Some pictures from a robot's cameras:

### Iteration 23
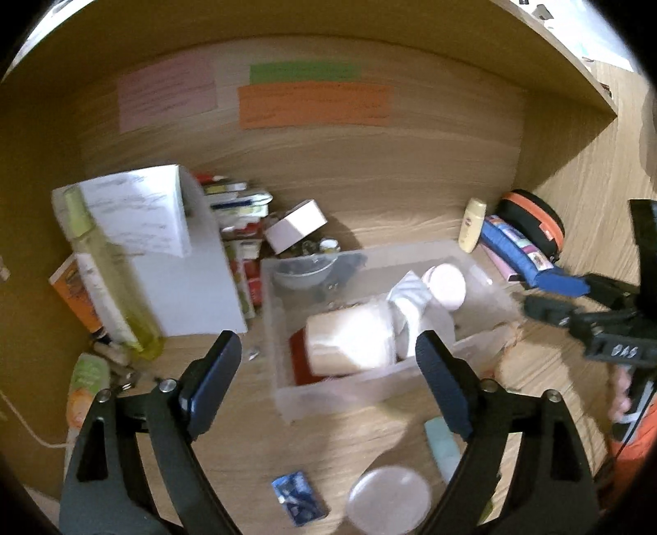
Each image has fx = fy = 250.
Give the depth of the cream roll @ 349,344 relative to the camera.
18.1 cm

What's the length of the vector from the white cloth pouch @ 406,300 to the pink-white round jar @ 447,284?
9.4 cm


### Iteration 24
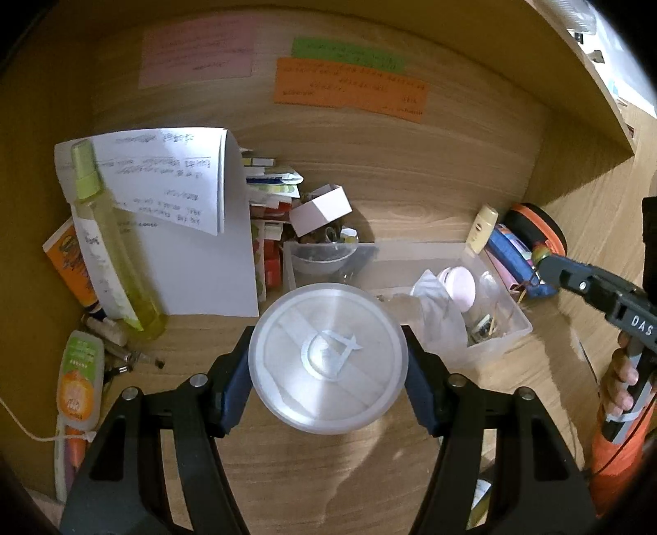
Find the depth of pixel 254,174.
23.2 cm

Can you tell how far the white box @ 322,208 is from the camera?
28.4 cm

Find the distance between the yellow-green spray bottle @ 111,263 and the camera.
15.7 cm

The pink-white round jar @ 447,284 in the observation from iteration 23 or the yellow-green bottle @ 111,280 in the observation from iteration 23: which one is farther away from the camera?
The pink-white round jar


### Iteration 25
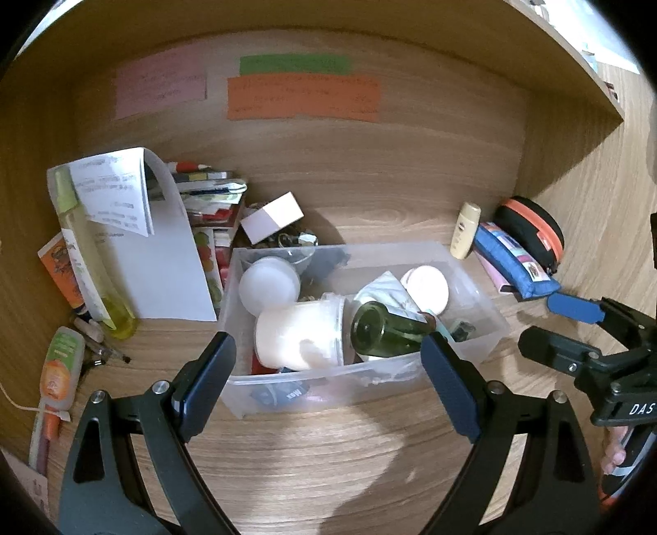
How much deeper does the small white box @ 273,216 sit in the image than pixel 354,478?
13.8 cm

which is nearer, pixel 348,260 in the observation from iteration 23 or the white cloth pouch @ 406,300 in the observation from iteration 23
The white cloth pouch @ 406,300 in the observation from iteration 23

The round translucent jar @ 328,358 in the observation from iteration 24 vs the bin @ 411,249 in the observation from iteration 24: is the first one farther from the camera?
No

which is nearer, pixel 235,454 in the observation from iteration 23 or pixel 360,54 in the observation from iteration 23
Pixel 235,454 in the observation from iteration 23

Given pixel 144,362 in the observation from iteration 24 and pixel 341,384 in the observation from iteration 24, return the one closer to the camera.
Pixel 341,384 in the observation from iteration 24

